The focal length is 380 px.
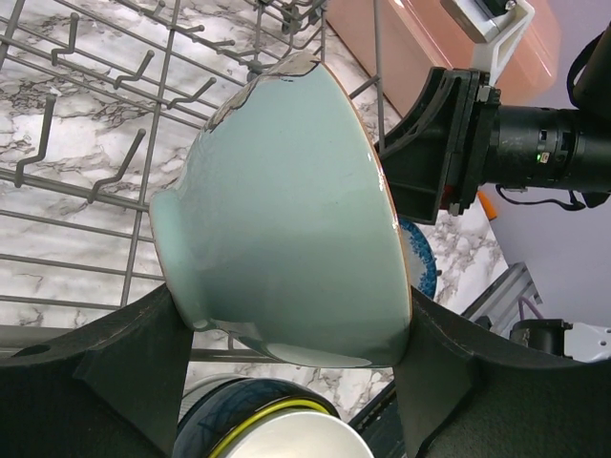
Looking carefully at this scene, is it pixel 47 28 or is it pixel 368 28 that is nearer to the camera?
pixel 47 28

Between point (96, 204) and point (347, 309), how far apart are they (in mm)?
287

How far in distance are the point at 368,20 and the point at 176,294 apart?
0.548 metres

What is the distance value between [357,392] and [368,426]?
1.59 inches

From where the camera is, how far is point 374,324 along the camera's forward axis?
0.100 m

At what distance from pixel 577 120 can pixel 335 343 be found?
9.46 inches

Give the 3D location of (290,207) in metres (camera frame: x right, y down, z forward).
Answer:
(-0.005, -0.007, 0.095)

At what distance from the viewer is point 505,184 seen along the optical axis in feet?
0.881

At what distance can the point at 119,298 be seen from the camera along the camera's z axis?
0.303m

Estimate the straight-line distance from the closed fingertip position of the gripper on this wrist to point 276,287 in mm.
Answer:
49

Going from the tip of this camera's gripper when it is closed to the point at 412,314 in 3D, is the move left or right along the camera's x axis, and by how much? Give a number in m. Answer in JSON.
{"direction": "right", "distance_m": 0.036}

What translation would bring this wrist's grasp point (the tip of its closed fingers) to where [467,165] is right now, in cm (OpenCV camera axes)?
(11.1, -6.4, 9.6)

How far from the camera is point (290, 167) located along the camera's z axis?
0.314 feet

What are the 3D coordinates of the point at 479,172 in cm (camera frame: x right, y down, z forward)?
(11.3, -4.1, 24.6)

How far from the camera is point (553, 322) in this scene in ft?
1.485

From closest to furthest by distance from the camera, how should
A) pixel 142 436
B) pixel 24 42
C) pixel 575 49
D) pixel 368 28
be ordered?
pixel 142 436, pixel 24 42, pixel 368 28, pixel 575 49

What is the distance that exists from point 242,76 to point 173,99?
0.102m

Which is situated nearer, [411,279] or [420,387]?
[420,387]

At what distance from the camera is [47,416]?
61 mm

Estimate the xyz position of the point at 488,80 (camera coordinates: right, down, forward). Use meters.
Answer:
(0.113, -0.097, 0.234)

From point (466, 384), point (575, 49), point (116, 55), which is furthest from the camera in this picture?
point (575, 49)

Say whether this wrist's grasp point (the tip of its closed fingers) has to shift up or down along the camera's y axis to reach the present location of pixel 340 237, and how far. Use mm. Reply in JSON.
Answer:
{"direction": "up", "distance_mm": 18}

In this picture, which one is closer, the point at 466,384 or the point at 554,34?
the point at 466,384

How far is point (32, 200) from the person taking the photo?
0.284m

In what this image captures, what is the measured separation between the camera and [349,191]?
0.301 ft

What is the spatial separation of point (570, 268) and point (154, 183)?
739mm

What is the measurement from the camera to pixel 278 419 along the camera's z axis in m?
0.204
